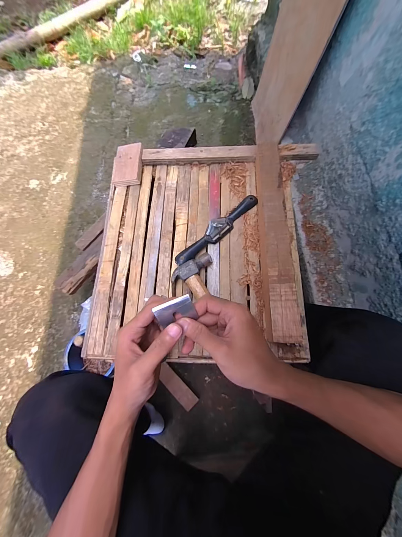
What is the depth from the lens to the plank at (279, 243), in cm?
36.5
